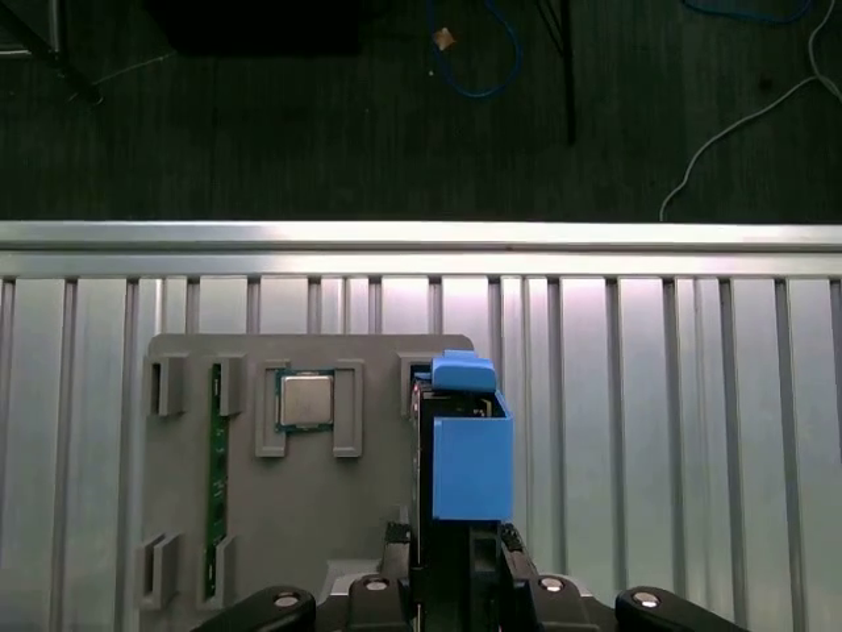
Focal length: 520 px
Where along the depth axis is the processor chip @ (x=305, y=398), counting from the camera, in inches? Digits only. 12.6
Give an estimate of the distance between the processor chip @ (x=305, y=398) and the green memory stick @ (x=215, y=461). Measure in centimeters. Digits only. 6.3
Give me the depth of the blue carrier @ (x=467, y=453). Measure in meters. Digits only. 0.125
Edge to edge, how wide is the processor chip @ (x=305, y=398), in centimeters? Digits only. 3.1
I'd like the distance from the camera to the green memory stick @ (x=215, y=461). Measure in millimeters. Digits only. 305
